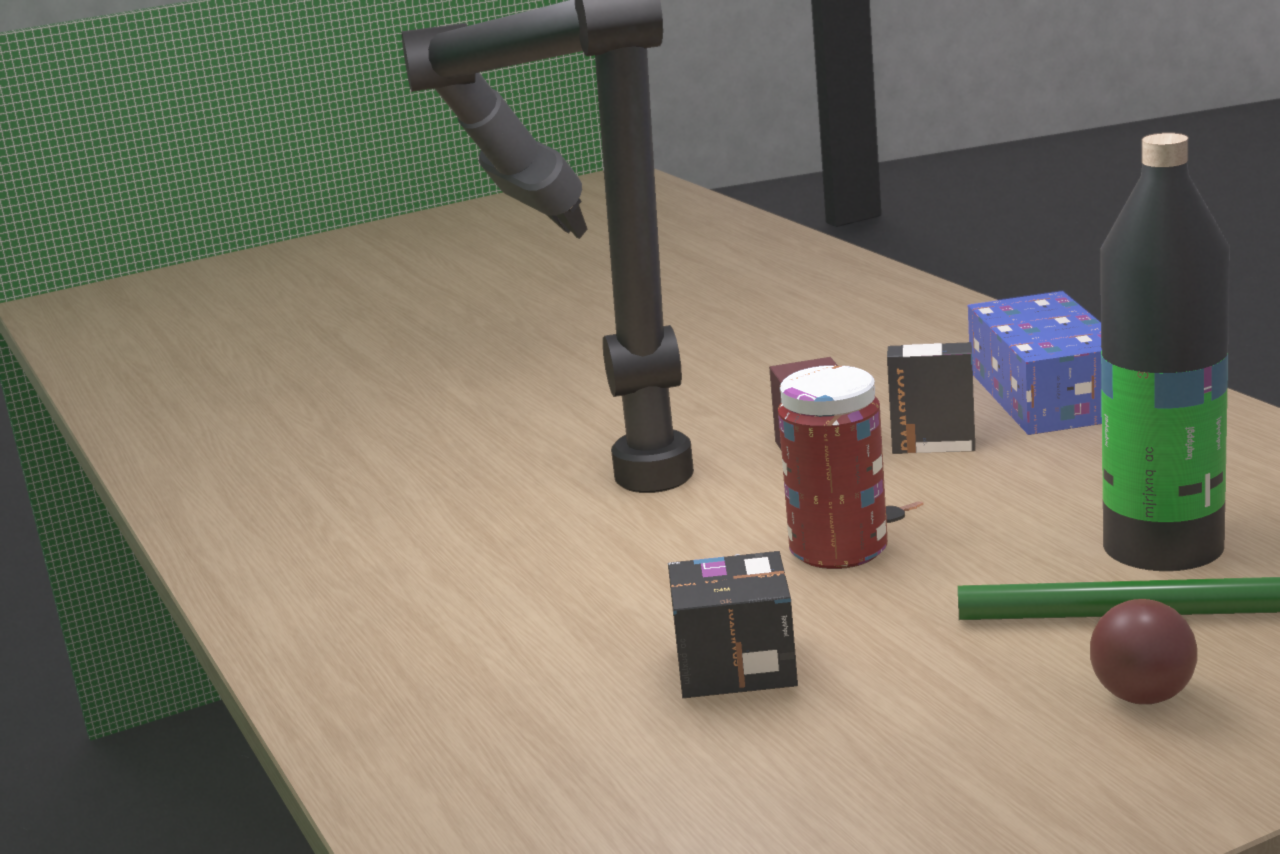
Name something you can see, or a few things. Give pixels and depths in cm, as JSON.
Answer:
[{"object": "bottle", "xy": [1164, 370], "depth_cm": 128.7}, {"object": "box", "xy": [931, 398], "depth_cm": 156.8}]

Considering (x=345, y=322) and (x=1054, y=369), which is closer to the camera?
(x=1054, y=369)

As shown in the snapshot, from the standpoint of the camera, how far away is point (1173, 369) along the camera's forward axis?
50.59 inches

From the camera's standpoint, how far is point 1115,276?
4.215 ft

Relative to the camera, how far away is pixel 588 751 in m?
1.20

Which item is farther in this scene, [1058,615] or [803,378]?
[803,378]

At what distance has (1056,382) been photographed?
1.59m

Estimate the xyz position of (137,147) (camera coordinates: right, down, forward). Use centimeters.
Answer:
(-63.8, -35.5, 234.0)

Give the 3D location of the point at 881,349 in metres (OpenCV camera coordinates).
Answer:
(0.241, -0.077, 1.838)

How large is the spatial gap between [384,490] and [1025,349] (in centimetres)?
57.6

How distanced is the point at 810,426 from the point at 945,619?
0.17 meters

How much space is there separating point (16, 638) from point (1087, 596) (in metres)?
2.05

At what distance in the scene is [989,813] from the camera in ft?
3.57

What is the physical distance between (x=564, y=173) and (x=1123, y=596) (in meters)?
0.70

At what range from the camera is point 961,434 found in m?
1.58

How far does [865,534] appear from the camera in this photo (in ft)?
4.56

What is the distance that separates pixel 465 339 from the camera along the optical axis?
2.00 meters

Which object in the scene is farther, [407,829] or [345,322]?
[345,322]
